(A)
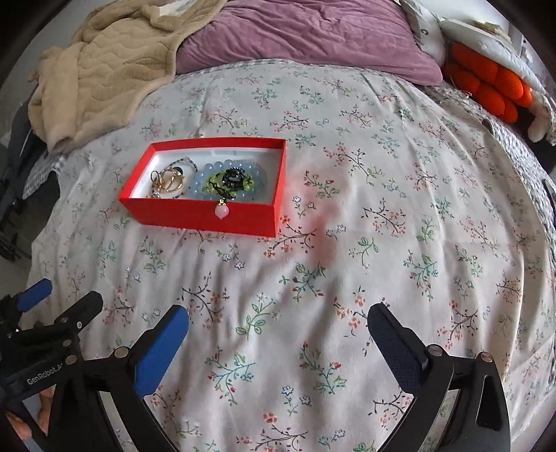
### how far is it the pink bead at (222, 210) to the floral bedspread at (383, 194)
189 millimetres

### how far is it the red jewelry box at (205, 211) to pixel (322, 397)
197 millimetres

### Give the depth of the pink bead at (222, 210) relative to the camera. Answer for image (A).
173 millimetres

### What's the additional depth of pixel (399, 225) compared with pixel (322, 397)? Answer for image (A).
71 millimetres

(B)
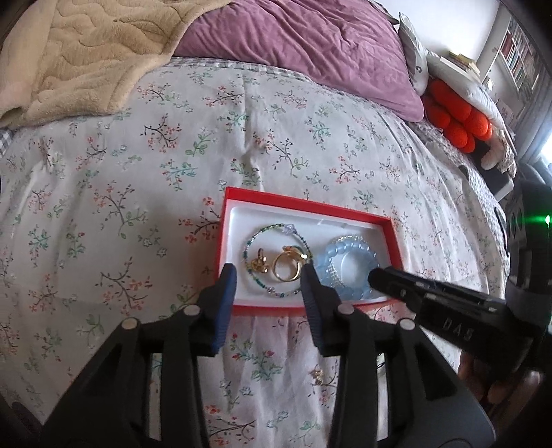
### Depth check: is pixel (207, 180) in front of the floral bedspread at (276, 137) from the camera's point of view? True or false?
true

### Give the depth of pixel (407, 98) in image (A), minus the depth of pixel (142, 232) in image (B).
122 millimetres

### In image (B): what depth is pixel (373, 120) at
376 millimetres

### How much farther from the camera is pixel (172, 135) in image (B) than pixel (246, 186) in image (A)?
53 millimetres

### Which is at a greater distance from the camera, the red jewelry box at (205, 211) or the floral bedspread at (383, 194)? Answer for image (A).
the floral bedspread

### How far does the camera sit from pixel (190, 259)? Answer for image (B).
179 millimetres

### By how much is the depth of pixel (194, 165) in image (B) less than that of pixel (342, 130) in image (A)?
51 millimetres

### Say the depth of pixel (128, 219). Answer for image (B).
178 millimetres

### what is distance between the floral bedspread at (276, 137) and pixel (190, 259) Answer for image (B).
193 millimetres

